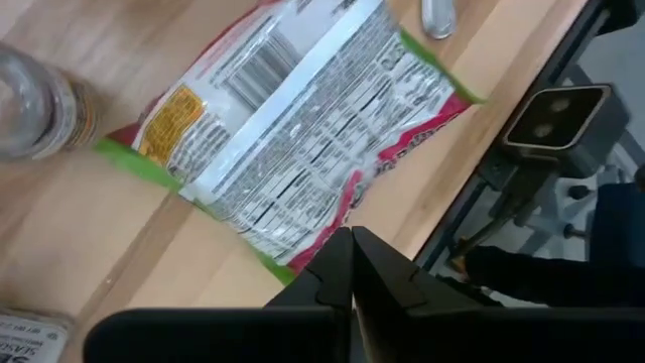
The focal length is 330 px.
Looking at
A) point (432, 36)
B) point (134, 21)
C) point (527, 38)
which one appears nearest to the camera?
point (134, 21)

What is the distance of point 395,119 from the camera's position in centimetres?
14.7

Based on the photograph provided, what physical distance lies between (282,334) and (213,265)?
15.3 centimetres

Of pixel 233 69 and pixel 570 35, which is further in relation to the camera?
pixel 570 35

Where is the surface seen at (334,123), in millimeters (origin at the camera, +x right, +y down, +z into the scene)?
(4, -26, 139)

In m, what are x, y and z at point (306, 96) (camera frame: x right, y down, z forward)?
(-0.007, -0.036, 0.132)

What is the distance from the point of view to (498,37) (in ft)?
0.679

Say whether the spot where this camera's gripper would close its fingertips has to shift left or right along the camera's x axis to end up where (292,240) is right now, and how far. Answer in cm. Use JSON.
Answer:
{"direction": "left", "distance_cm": 2.5}

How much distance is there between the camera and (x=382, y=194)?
0.650 ft

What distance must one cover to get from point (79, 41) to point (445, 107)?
0.170m

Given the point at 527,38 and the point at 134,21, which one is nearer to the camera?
the point at 134,21

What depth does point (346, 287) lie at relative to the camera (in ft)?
0.214

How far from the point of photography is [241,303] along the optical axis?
0.596 ft

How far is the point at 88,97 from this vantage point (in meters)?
0.140

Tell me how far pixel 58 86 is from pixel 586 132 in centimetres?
23.6

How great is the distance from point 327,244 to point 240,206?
0.062 meters

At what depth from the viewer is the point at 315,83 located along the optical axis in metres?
0.132

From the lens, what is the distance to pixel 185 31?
15.7cm

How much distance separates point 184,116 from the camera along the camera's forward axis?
0.128 metres

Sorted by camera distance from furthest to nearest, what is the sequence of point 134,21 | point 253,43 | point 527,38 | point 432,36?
point 527,38 → point 432,36 → point 134,21 → point 253,43

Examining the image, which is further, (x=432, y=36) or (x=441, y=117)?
(x=432, y=36)

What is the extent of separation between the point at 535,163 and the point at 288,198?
14.4 centimetres

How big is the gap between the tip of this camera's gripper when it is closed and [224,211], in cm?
6.2

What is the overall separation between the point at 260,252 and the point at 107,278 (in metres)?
0.077

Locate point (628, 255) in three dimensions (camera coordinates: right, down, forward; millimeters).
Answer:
(707, 165, 752)

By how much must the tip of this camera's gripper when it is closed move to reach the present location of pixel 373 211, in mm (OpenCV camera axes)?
(19, -3, 88)

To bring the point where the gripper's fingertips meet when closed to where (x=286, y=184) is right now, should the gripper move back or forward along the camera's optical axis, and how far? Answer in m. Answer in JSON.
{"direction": "forward", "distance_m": 0.032}
